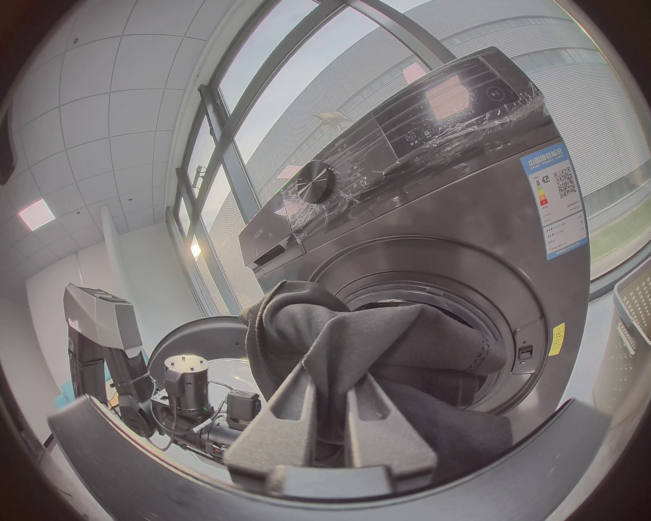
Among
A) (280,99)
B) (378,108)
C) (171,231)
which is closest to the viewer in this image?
(378,108)

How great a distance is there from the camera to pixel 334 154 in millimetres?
211

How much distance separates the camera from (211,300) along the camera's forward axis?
2.926 m

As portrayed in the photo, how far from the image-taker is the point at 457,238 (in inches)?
6.41

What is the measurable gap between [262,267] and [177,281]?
3.694 m

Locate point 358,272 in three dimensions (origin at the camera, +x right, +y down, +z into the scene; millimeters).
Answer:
(47, 19, 260)

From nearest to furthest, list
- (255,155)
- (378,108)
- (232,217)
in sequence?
1. (378,108)
2. (255,155)
3. (232,217)

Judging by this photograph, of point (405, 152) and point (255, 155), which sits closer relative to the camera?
point (405, 152)

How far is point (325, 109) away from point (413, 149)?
993 millimetres

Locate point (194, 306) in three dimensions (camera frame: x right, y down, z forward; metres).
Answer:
(-2.565, 0.912, 2.881)

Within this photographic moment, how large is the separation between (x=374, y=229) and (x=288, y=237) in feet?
0.483

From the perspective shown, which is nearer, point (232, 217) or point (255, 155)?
point (255, 155)

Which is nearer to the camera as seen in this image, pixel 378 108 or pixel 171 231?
pixel 378 108

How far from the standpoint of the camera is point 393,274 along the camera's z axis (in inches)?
9.09

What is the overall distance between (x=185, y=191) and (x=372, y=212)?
10.485 ft

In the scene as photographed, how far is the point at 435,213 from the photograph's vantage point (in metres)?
0.167

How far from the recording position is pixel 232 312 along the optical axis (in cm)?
227.1

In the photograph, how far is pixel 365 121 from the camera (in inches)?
6.92

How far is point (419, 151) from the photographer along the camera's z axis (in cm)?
14.8

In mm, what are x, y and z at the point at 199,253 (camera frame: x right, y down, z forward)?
(-2171, -115, 2617)

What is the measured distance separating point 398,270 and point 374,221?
0.073 meters

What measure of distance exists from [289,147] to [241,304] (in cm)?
191.0

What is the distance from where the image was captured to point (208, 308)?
2927mm
